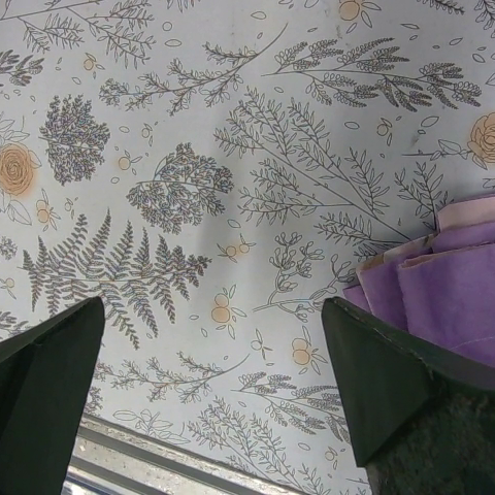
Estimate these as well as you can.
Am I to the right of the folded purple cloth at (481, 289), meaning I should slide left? no
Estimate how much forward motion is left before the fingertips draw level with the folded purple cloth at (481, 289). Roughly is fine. 0.03 m
